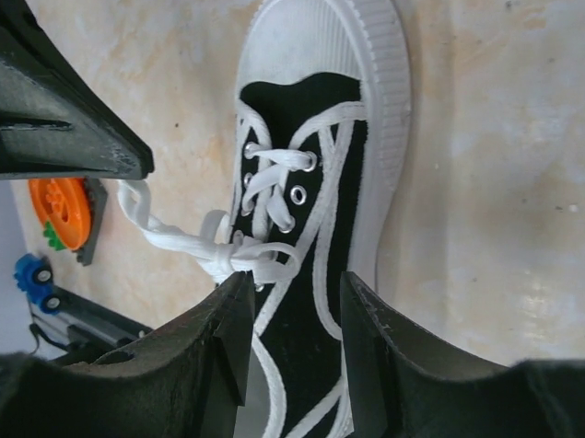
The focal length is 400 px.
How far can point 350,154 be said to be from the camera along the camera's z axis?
0.539 feet

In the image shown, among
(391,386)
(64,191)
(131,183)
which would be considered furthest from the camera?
(64,191)

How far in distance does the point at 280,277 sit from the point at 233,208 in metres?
0.054

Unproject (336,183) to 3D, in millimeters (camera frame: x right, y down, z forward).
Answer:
(18, -15, 166)

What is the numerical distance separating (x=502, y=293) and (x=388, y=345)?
12.4 cm

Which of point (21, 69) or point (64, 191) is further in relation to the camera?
point (64, 191)

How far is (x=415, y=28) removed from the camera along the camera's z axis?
177mm

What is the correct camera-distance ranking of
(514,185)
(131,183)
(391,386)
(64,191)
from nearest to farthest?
(391,386), (514,185), (131,183), (64,191)

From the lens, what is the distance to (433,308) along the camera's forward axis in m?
0.201

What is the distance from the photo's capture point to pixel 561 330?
0.533ft

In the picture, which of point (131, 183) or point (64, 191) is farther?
point (64, 191)

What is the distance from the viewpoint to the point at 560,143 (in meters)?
0.149

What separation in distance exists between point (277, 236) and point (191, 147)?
16.1 cm

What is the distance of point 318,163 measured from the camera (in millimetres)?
166

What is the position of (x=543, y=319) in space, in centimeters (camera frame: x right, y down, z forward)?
(10.8, 4.4, 16.7)

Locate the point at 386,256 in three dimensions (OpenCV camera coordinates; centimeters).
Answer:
(5.1, 2.0, 21.3)

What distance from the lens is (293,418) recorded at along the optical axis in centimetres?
18.2

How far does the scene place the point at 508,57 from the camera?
15.5 cm

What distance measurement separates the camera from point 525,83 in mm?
153

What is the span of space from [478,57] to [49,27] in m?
0.456

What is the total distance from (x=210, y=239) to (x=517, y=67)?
0.488 feet

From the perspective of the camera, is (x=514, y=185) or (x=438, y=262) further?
(x=438, y=262)

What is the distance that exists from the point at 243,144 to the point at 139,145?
4.9 centimetres
